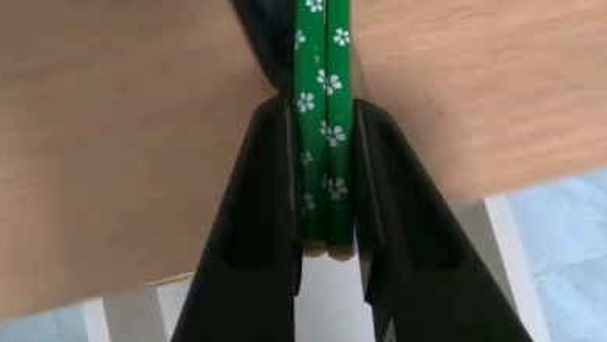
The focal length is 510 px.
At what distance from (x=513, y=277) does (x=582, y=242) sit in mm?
597

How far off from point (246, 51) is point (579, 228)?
3.012ft

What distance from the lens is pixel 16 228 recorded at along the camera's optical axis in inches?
6.36

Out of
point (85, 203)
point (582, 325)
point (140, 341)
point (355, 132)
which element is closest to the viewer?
point (355, 132)

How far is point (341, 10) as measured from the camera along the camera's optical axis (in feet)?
0.425

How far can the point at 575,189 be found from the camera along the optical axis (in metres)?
0.919

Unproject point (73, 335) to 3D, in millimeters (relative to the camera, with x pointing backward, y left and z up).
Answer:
(-921, 413, -294)

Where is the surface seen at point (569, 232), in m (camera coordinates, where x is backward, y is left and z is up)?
(-0.920, -0.467, -0.107)

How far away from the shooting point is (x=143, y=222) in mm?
163

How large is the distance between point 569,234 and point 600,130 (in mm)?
848

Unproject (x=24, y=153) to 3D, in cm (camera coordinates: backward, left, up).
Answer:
(-16.3, 9.2, 0.6)

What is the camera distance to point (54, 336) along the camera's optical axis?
0.922 m

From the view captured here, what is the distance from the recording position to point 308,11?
0.422 ft

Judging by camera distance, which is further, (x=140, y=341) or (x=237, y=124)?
(x=140, y=341)

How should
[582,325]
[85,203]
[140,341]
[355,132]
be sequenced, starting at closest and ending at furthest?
1. [355,132]
2. [85,203]
3. [140,341]
4. [582,325]

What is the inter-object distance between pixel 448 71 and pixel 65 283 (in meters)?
0.142

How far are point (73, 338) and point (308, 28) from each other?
3.135ft

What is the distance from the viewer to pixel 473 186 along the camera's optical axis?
0.165 metres

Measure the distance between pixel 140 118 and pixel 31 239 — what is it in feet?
0.170

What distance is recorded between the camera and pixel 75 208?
0.533 feet

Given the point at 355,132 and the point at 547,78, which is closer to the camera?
the point at 355,132

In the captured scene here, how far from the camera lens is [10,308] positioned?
164mm

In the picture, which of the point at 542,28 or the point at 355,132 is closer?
the point at 355,132
